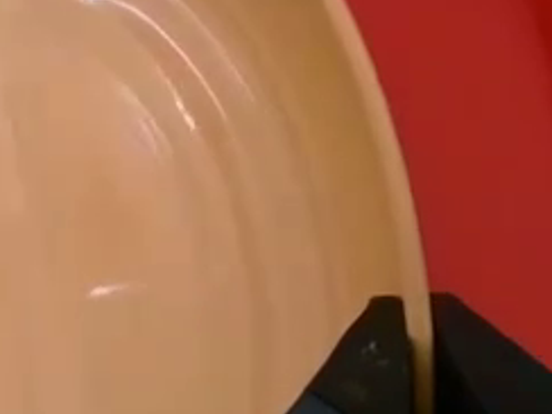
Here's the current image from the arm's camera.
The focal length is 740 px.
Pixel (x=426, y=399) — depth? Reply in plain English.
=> The range from the camera to pixel (x=426, y=399) is 8.6 centimetres.
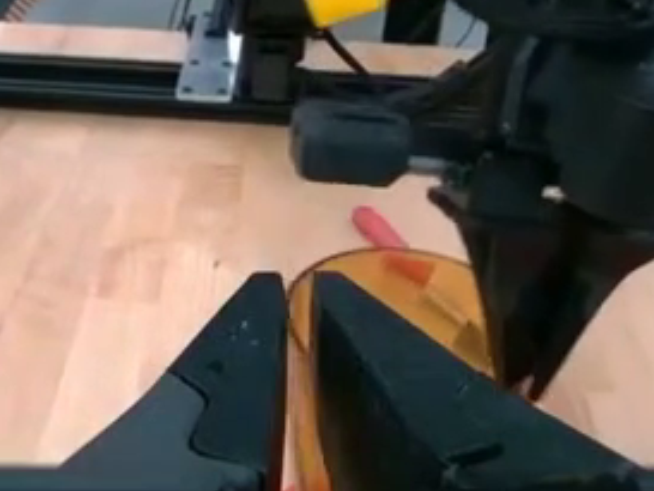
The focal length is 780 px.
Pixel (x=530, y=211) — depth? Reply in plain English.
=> The range from the camera to pixel (x=530, y=211) is 25.6 centimetres.
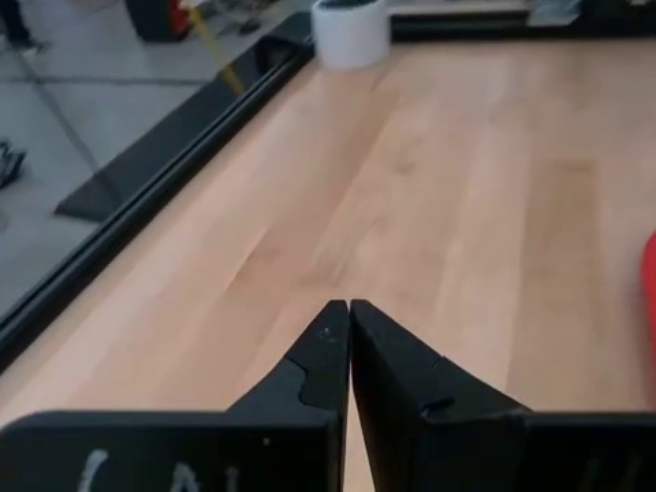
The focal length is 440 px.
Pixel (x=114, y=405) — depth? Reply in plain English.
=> The range from the camera to pixel (x=114, y=405) is 25.4 centimetres.
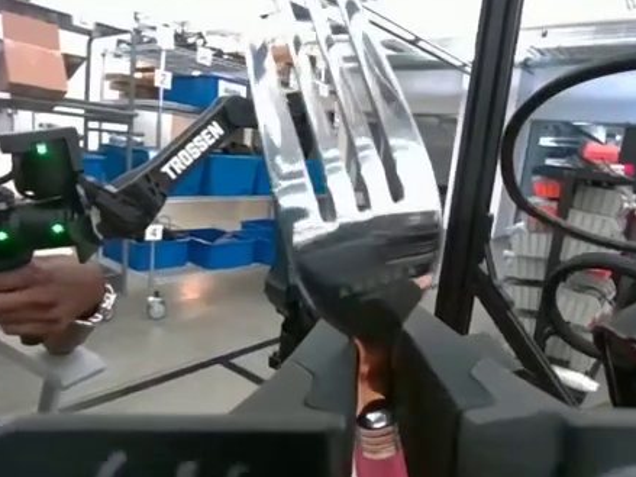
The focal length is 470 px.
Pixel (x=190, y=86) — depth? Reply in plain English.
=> The range from the camera to pixel (x=190, y=86) is 282.4 centimetres.
